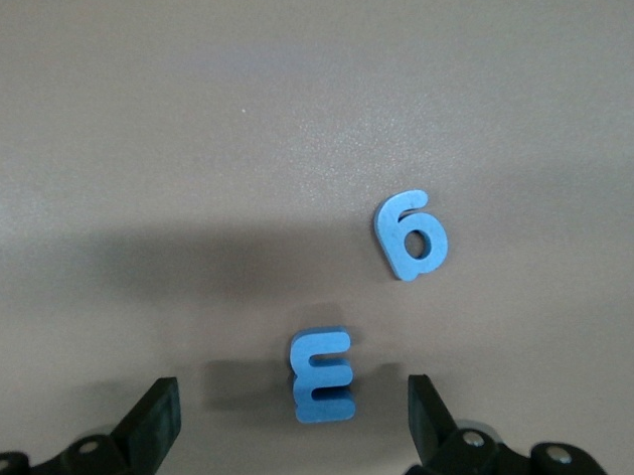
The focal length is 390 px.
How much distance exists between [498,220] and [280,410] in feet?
0.390

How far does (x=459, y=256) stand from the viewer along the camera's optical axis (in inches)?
6.23

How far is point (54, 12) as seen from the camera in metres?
0.145

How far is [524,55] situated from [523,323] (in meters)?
0.109

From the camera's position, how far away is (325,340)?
0.152m

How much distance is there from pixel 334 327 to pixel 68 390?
11.0 centimetres

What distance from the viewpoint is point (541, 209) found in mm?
158

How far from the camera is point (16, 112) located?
147 mm

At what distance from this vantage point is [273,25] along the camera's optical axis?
148 millimetres

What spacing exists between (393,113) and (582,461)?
0.124m

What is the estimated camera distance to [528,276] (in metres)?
0.160

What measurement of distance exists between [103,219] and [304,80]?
0.313 feet

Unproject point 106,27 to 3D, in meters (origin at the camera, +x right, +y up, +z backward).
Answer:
(-0.079, 0.079, -0.146)

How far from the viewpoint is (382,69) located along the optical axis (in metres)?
0.151

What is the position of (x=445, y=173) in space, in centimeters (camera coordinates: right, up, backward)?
(5.1, 2.6, -15.5)

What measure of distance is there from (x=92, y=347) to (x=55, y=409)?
0.097 feet

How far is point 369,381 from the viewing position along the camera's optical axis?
161mm

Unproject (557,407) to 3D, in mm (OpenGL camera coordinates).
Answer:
(103, -73, -165)
